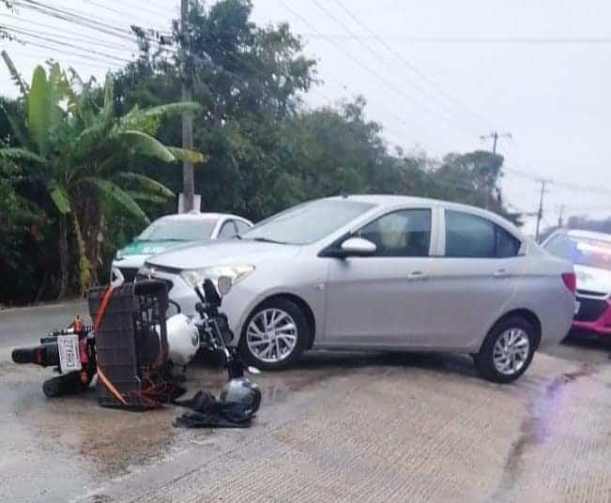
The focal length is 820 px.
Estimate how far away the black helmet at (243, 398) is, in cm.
570.7
